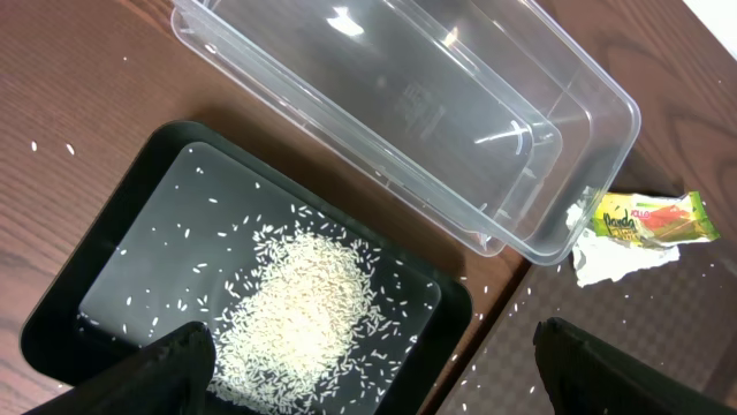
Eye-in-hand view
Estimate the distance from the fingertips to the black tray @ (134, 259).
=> About 9.7 inches
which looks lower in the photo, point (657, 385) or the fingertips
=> Point (657, 385)
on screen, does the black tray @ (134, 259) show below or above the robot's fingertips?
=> Above
